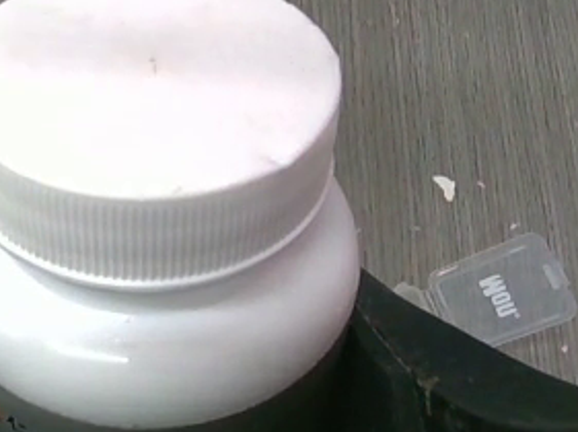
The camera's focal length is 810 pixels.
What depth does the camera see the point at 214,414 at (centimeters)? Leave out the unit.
8.6

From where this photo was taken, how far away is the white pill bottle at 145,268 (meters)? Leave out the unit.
0.075

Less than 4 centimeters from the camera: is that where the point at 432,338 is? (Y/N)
N

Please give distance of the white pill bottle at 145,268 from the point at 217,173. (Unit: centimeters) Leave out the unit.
1.2

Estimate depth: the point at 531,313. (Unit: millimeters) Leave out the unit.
264

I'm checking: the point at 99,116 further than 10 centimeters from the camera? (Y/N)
N

